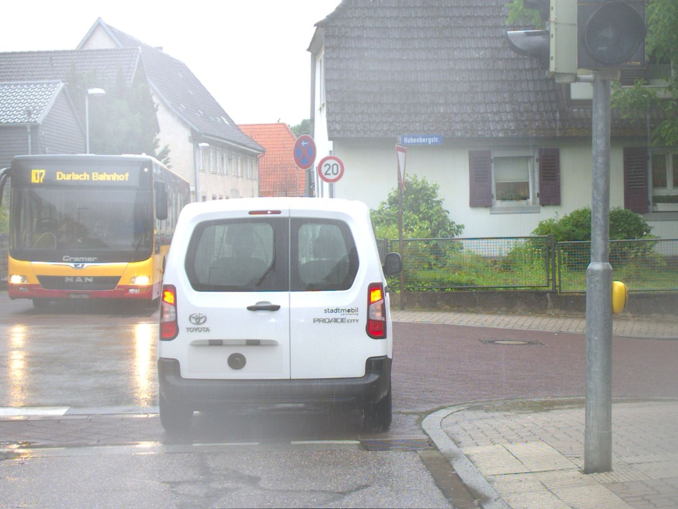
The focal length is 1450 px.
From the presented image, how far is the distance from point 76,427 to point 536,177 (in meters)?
22.6

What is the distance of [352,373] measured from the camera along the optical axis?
34.5 ft

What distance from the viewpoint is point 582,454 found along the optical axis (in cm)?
971

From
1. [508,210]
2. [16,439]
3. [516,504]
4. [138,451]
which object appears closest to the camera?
[516,504]

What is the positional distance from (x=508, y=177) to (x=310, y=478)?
2399 centimetres

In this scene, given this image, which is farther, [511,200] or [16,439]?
[511,200]

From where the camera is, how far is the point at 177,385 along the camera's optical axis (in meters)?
10.5

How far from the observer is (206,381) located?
415 inches

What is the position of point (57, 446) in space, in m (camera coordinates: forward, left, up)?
(10.48, 2.03, -1.37)

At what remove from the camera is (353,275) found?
34.6 ft

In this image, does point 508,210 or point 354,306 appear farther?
point 508,210

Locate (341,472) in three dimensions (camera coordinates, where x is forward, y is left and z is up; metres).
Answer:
(10.38, -0.02, -1.55)

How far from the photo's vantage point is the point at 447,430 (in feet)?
37.3

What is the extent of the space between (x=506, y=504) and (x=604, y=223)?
22.2 meters

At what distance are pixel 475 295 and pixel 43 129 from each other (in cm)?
2934

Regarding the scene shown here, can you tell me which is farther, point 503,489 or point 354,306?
point 354,306

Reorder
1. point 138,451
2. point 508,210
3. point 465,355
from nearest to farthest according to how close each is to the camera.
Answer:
1. point 138,451
2. point 465,355
3. point 508,210

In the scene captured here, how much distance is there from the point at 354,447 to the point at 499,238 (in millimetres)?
22546

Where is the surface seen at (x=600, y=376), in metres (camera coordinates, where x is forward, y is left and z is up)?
(15.53, -2.79, -1.29)

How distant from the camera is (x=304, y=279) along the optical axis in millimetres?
10500

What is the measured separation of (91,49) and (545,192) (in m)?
36.6

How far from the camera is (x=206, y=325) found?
10523 mm

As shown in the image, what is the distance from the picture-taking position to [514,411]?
41.6 ft
